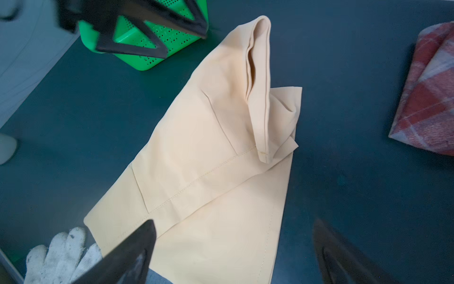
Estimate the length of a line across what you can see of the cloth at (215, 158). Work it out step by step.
Actual size ≈ 23.8 cm
Edges: (161, 118), (283, 209)
Size in the image = √((283 - 161)² + (209 - 118)²) = 152 px
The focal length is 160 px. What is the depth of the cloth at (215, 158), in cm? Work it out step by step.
Distance = focal length × actual size / size in the image = 160 × 23.8 / 152 = 25.1 cm
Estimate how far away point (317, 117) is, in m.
0.27
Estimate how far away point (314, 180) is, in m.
0.23
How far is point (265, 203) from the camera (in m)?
0.23
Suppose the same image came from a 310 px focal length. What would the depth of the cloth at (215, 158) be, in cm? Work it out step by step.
Distance = focal length × actual size / size in the image = 310 × 23.8 / 152 = 48.5 cm
